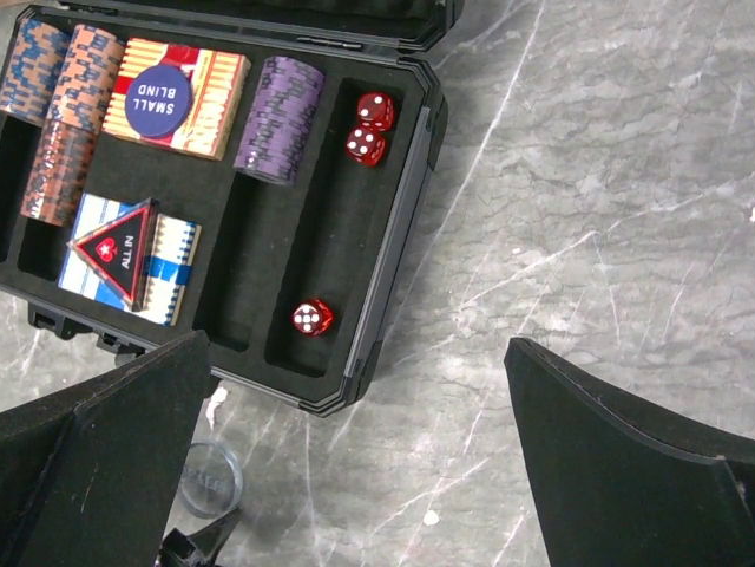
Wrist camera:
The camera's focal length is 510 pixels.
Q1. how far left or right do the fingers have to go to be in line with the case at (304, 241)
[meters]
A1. 0.037 m left

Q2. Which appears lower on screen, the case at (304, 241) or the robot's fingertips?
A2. The robot's fingertips

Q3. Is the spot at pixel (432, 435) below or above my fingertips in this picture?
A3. Below

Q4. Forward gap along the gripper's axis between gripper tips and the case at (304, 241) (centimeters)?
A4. About 13.5 cm

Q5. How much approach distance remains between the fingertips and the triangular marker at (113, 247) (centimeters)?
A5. About 13.8 cm

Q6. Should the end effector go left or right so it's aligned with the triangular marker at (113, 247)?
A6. Left

